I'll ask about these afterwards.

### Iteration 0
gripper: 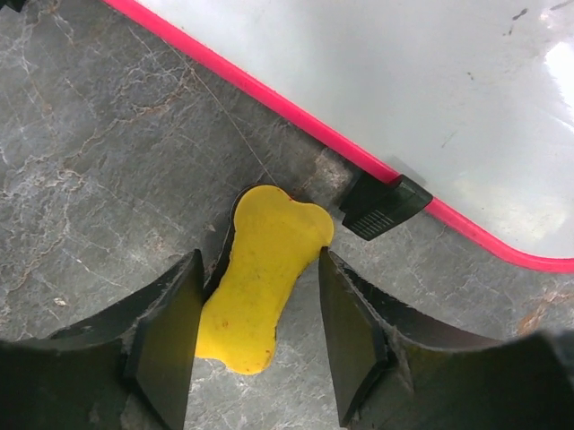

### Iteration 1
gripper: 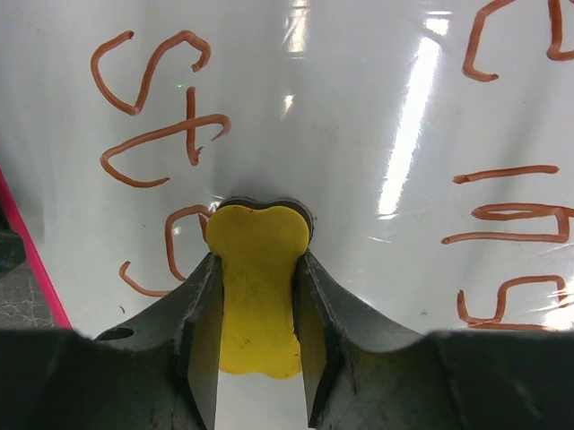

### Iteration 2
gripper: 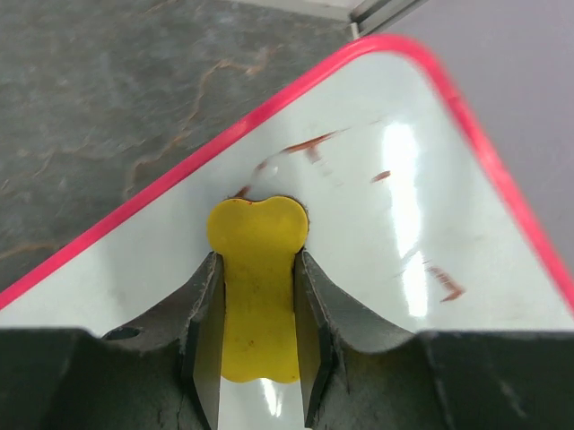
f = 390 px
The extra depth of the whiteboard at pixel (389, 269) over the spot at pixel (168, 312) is sixty-nine millimetres.
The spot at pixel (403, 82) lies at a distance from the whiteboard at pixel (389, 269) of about seventy-one millimetres.
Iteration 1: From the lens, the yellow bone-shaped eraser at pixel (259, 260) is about one hundred thirty-nine millimetres away.
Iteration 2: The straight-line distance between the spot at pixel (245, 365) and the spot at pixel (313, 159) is seventy-nine millimetres.
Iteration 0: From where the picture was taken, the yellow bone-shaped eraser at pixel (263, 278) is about one hundred forty millimetres away.
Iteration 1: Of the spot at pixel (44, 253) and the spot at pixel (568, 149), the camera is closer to the spot at pixel (568, 149).
